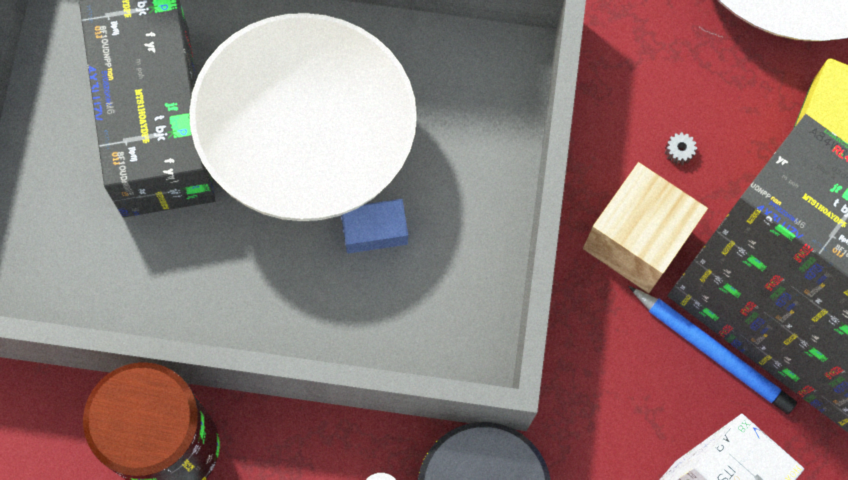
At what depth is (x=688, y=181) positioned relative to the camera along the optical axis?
1031mm

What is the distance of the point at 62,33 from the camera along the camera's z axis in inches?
41.26

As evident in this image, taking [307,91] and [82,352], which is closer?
[82,352]

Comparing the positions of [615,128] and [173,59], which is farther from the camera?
[615,128]

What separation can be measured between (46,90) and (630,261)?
42.0 cm

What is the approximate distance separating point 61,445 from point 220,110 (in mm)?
243

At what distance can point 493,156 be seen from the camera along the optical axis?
1.03 meters

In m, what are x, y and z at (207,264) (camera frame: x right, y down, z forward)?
(-0.146, 0.017, 1.004)

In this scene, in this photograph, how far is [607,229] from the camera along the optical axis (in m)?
0.96

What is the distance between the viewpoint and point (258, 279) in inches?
39.44

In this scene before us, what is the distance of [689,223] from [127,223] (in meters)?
0.38

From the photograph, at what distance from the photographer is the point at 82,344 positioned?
2.999 feet

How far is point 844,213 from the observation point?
793 mm

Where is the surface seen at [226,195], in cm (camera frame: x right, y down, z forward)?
(-13.5, -3.0, 101.8)

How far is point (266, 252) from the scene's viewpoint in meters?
1.01

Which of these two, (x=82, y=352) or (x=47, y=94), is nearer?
(x=82, y=352)

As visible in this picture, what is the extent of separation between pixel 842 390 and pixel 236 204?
0.42m
